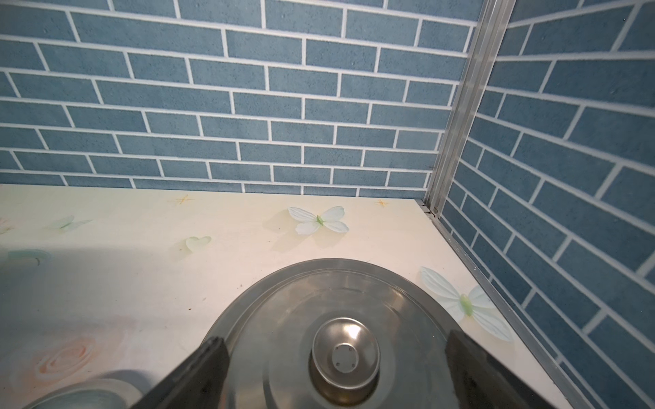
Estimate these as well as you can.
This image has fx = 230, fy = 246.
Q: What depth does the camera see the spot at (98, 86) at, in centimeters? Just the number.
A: 39.2
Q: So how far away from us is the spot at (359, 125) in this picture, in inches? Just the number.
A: 16.8
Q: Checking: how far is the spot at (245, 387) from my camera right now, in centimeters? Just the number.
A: 18.2
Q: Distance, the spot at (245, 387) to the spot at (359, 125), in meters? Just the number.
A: 0.391
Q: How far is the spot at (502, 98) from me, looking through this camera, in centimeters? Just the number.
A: 36.5
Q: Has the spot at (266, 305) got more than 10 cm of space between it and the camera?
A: Yes
